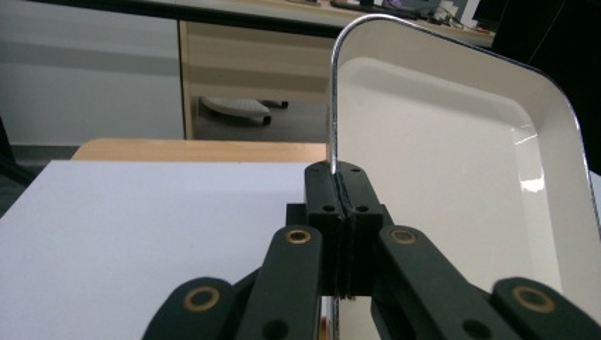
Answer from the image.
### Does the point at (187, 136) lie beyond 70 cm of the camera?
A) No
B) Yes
B) Yes

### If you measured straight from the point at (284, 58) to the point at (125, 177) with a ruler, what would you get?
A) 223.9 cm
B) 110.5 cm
B) 110.5 cm

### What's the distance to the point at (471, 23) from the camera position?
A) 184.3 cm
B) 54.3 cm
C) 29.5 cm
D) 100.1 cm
A) 184.3 cm

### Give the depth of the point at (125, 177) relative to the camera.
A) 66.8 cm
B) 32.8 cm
B) 32.8 cm

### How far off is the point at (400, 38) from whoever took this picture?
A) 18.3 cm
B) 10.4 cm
A) 18.3 cm

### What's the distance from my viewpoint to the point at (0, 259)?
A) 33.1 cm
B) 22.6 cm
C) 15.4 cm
B) 22.6 cm

